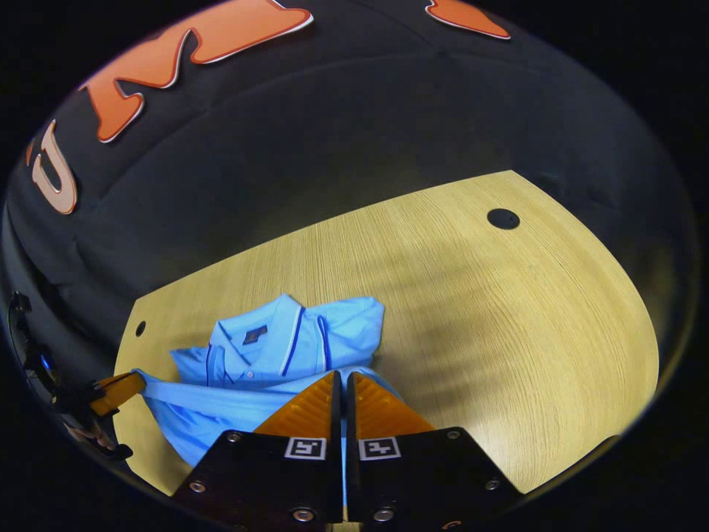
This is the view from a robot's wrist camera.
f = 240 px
Prompt: Order the spot at pixel (371,252) and the shirt @ (280,346) by distance to the camera: which is closest?
Response: shirt @ (280,346)

Prompt: Order the spot at pixel (327,216) and the spot at pixel (362,414) by distance to the camera: which is closest?
Response: spot at pixel (362,414)

Prompt: Order the spot at pixel (280,445) and the spot at pixel (436,416) by distance to the camera: which is closest?
Response: spot at pixel (280,445)

Prompt: What distance separates the spot at pixel (405,245) from the camera (metres)? Just the number.
Response: 0.319

